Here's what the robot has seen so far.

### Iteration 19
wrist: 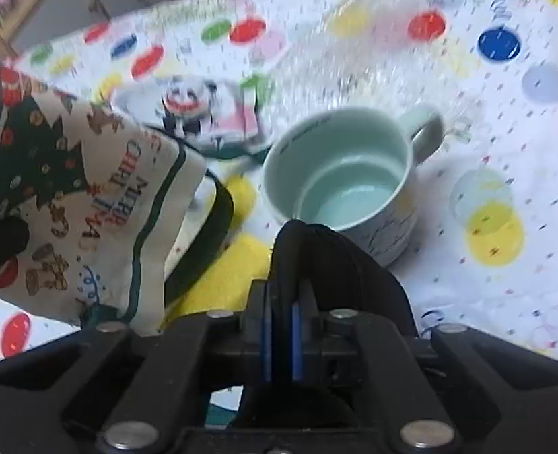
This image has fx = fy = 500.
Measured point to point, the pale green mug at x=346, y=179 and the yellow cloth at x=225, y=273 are 4.1 inches apart.

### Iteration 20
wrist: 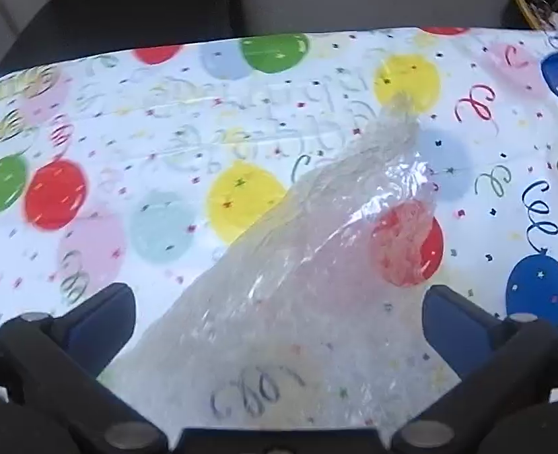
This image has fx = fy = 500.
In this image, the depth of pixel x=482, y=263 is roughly 8.9 inches.
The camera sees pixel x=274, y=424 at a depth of 8.1 inches.
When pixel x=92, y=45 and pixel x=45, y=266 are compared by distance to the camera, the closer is pixel x=45, y=266.
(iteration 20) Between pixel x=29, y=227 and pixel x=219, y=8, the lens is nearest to pixel x=29, y=227.

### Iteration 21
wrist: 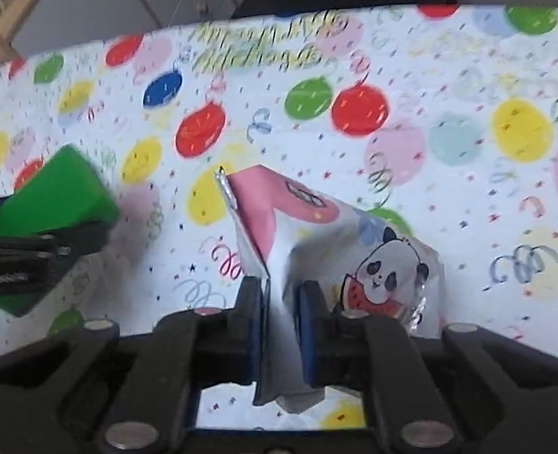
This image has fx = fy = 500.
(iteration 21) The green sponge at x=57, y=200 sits 11.2 inches from the camera.
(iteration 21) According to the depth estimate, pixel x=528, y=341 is 9.5 inches from the camera.
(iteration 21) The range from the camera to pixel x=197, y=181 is 14.3 inches.
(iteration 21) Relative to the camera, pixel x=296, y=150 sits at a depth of 13.6 inches.
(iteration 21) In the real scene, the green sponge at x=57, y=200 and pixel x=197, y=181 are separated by 4.3 inches, point to point.
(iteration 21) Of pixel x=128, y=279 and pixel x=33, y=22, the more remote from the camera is pixel x=33, y=22.
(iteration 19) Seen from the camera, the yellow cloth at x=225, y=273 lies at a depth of 13.4 inches.
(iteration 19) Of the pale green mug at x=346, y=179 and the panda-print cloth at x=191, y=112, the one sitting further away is the panda-print cloth.
